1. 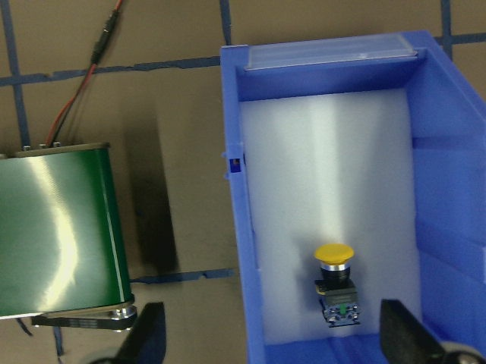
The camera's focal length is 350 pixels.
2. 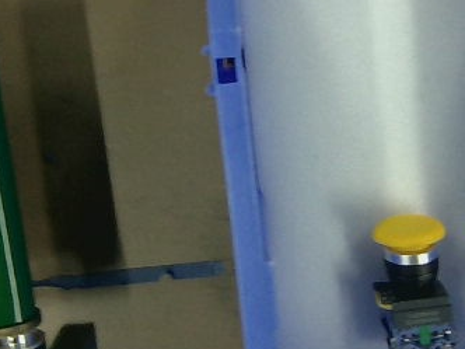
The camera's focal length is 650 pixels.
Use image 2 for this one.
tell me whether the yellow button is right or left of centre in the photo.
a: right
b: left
a: right
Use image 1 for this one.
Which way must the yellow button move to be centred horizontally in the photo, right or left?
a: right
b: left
b: left
